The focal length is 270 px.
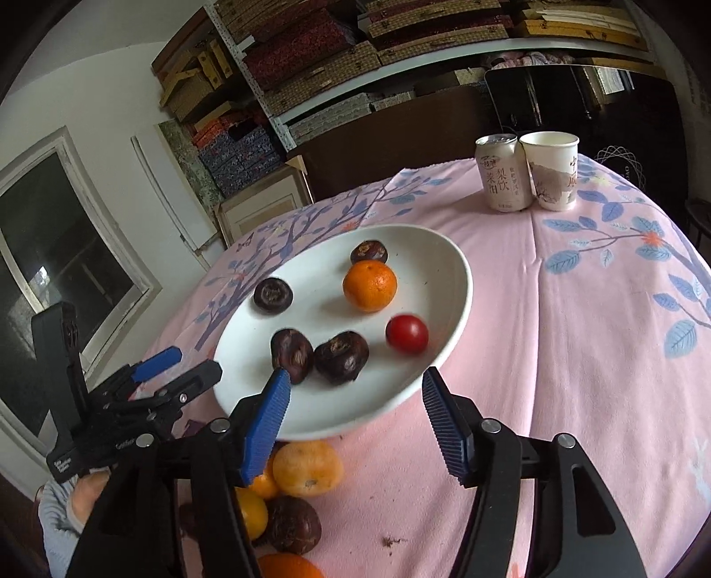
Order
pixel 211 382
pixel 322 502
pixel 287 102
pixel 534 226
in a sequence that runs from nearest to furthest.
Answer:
pixel 322 502
pixel 211 382
pixel 534 226
pixel 287 102

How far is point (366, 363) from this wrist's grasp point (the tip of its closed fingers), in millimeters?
82

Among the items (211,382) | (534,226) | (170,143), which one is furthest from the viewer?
(170,143)

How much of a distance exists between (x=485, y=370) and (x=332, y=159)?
1.162m

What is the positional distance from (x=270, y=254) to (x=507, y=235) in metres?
0.399

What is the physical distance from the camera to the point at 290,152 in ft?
3.669

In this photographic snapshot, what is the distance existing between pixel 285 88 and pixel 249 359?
1.185 metres

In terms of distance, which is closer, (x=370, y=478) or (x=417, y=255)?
(x=370, y=478)

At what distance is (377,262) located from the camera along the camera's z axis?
23.6 cm

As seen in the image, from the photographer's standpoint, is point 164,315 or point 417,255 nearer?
point 417,255

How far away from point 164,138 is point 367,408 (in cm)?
174.4

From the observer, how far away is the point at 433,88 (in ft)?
2.794

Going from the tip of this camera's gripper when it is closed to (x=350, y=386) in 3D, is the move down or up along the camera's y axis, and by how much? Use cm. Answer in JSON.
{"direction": "down", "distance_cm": 2.6}

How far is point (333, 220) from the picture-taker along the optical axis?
48.1 centimetres

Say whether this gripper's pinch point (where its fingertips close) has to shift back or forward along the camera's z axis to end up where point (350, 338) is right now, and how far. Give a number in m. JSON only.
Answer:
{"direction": "forward", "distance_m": 0.074}

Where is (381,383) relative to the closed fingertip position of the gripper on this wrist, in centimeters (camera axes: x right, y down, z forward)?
(1.6, 2.0, 6.0)

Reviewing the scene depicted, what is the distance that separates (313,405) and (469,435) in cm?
14.9

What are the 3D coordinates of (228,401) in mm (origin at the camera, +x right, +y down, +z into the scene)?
(-107, 81, 198)

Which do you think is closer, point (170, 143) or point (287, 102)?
point (287, 102)

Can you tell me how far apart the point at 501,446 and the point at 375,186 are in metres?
0.531

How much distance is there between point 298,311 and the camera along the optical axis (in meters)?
0.302

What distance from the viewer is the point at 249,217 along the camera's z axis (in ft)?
4.358

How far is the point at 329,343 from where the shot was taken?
211 mm

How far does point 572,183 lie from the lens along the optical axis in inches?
8.34

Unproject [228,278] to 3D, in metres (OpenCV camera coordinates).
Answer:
(-0.266, -0.051, 0.519)

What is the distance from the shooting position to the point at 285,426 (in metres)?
0.176

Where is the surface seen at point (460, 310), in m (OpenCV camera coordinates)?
(0.069, 0.005, 0.175)
